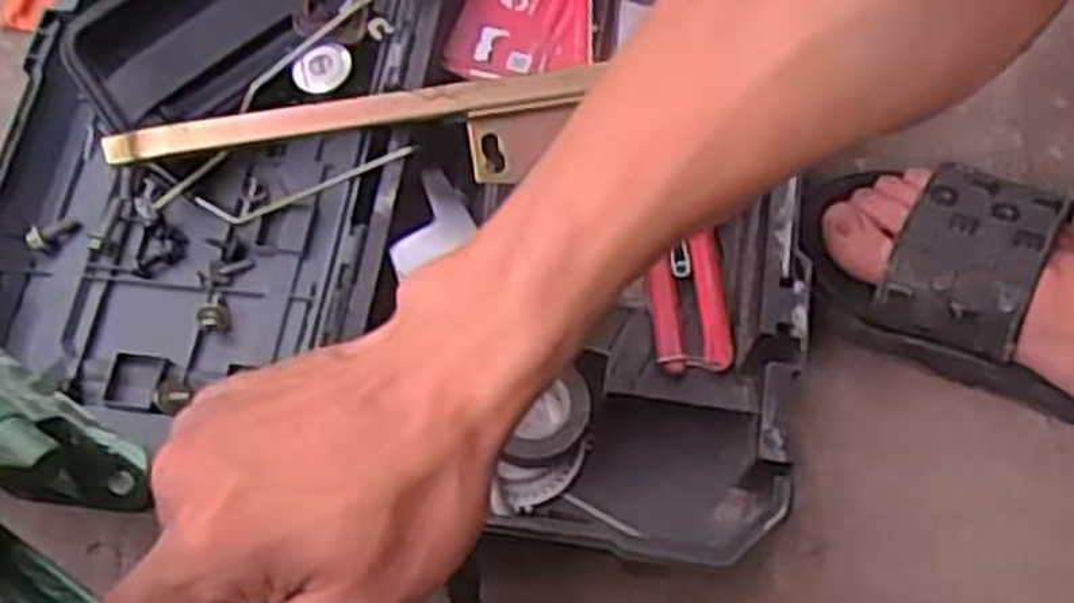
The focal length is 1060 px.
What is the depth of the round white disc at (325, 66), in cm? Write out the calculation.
Endpoints: (291, 69), (352, 69)
Real span ≈ 3.4 cm
Apparent span = 352 − 291 = 61 px
Depth = focal length × real span / apparent span = 1060 × 3.4 / 61 = 59.1 cm
